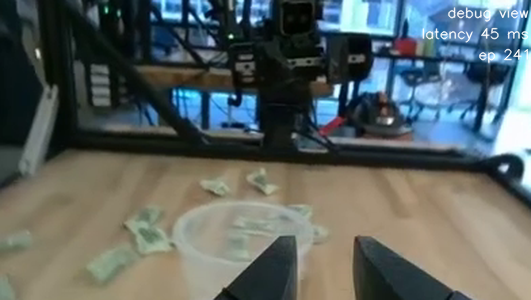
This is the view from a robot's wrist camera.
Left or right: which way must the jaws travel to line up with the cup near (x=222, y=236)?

left

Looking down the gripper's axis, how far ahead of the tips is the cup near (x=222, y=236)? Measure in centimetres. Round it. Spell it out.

twenty-four centimetres

